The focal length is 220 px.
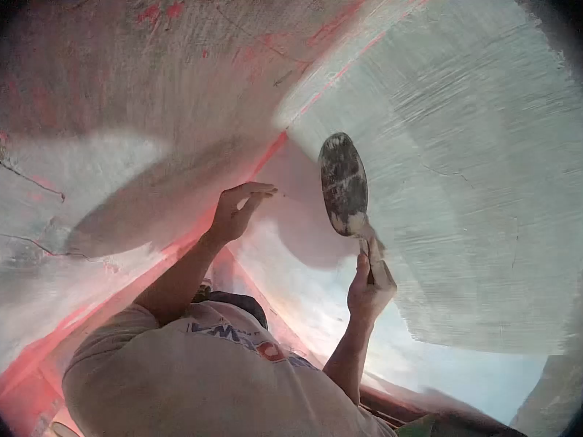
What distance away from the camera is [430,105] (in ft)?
0.686

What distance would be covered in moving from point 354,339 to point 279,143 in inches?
16.86

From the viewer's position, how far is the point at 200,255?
386mm

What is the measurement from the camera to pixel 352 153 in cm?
32.9

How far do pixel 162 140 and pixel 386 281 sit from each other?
374 mm

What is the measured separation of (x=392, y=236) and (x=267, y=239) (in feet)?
1.769

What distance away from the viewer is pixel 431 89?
19.5 cm

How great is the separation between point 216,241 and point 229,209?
64 millimetres

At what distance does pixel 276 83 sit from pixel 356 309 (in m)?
0.372

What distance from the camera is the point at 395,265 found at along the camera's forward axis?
412mm

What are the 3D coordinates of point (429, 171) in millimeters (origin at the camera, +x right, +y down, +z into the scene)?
(189, -67, 262)

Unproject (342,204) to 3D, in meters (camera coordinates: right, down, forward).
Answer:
(0.085, -0.023, 0.366)

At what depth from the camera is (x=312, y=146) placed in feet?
1.343

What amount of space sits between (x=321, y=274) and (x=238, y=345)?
494 millimetres

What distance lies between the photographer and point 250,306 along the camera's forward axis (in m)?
0.590

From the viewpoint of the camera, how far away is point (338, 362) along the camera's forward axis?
38.1 centimetres

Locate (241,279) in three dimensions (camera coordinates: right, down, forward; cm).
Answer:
(-34.2, 41.5, 146.3)

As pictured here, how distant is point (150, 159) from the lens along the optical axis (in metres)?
0.186
